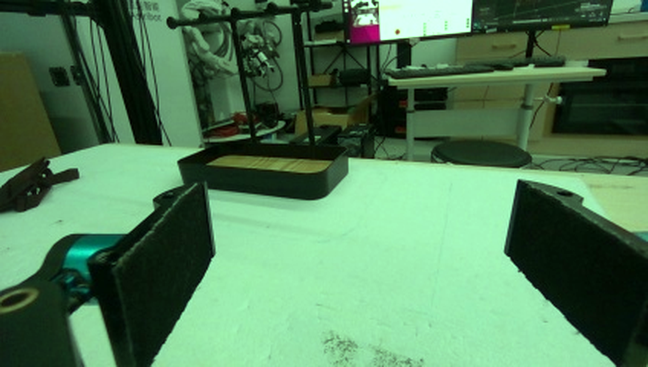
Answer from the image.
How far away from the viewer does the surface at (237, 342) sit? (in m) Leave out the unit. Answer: 0.18
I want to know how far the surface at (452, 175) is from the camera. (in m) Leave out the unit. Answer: 0.38
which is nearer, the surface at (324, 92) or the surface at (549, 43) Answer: surface at (549, 43)
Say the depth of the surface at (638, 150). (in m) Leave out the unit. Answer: 2.03
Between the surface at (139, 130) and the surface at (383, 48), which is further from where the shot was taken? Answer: surface at (383, 48)
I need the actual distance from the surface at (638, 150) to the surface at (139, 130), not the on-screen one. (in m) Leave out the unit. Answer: 2.71
